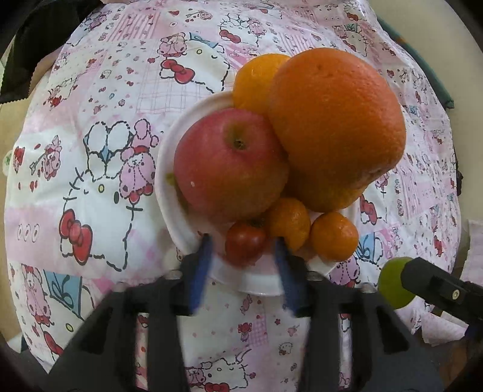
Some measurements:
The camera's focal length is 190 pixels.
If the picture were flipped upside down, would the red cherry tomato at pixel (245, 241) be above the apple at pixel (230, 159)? Yes.
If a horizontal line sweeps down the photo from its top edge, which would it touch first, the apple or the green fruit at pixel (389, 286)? The apple.
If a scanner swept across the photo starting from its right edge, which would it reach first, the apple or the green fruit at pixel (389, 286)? The green fruit.
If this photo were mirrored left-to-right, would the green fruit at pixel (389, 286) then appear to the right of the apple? No.
